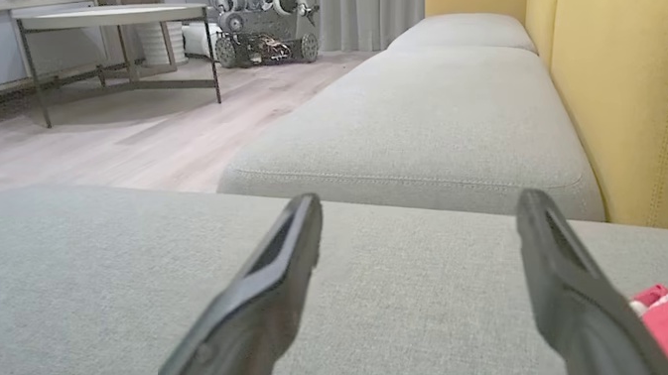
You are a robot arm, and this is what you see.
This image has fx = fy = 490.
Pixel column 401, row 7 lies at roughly 3.70 metres from the camera.
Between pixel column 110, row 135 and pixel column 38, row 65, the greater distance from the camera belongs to pixel column 38, row 65.
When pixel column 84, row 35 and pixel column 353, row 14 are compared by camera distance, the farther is pixel column 353, row 14.
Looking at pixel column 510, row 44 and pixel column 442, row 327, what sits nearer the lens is pixel column 442, row 327.
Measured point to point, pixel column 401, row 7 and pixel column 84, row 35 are 2.12 metres apart.
